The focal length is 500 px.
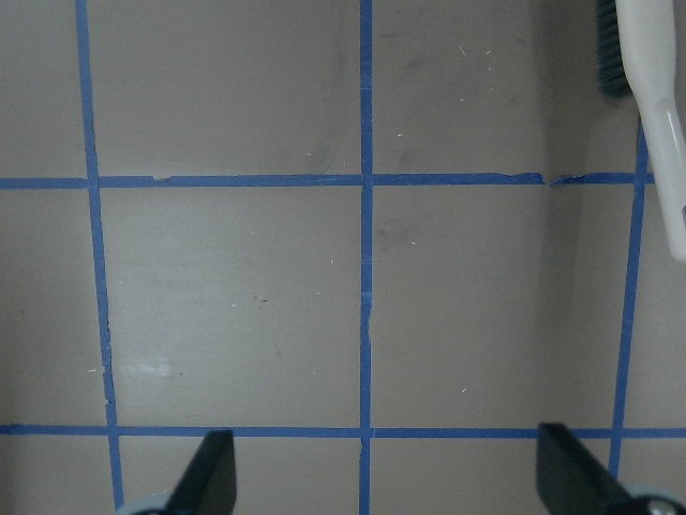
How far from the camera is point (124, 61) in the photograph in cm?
42.4

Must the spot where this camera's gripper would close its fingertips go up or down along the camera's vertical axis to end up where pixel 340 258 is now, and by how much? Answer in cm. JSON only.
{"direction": "up", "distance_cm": 5.9}

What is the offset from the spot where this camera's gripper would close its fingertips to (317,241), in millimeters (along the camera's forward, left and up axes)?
(285, 36, 73)

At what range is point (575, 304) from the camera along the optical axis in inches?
17.66

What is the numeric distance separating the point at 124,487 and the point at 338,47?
0.463 meters

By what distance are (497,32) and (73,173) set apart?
0.386m

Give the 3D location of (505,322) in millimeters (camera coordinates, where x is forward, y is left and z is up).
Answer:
(453, -146, -57)

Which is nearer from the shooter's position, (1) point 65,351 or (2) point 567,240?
(2) point 567,240

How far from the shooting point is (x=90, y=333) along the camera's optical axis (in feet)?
1.526

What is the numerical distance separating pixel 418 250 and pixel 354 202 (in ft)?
0.235

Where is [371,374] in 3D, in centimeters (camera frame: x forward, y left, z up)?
(46.5, -2.5, -10.8)

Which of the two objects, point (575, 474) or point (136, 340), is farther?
point (136, 340)

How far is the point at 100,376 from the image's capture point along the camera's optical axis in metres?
0.472

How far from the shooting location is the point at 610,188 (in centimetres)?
43.1

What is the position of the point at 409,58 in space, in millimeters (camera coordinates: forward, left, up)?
(418, -55, 169)

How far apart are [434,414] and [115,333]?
1.014ft

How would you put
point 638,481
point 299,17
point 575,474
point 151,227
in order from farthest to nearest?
point 638,481
point 151,227
point 299,17
point 575,474

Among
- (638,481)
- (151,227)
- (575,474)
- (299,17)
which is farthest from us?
(638,481)

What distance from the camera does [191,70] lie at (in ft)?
1.390

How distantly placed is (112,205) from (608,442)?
510 millimetres

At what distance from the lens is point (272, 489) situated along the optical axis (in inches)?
19.20

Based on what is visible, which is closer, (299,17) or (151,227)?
(299,17)

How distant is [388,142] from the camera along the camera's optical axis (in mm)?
429

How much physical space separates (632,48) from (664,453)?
0.368 m

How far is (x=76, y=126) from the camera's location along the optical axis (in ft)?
1.422

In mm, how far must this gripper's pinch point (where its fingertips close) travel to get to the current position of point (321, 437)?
338

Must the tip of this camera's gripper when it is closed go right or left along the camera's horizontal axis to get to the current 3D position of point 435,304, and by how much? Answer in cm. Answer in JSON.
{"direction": "right", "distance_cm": 7.1}
